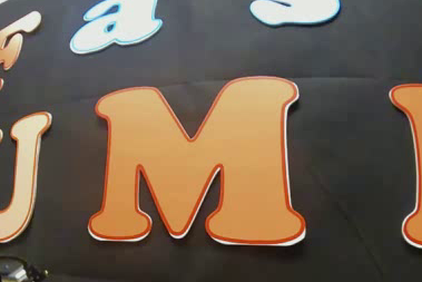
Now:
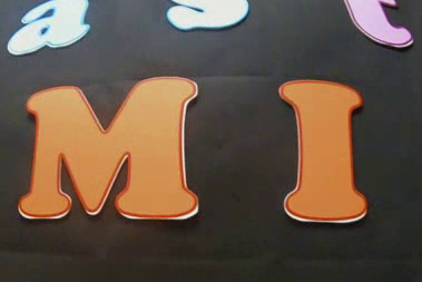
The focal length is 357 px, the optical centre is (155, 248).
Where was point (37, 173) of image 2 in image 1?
[110, 187]
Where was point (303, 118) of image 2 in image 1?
[418, 127]
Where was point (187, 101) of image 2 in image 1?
[287, 105]
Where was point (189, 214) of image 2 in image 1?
[295, 239]
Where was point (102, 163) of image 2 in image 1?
[190, 176]
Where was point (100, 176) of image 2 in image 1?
[187, 192]
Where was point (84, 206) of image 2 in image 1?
[167, 228]
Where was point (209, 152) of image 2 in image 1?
[315, 164]
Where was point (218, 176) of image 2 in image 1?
[327, 194]
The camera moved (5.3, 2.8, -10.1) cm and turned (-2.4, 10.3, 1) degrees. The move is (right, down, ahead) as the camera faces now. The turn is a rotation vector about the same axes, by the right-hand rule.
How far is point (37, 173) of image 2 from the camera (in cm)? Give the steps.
In image 1: (110, 187)
Lens distortion: too large to triangulate
Estimated depth ≈ 69.7 cm
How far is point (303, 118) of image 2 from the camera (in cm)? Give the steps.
In image 1: (418, 127)
Lens distortion: too large to triangulate
Estimated depth ≈ 57.2 cm
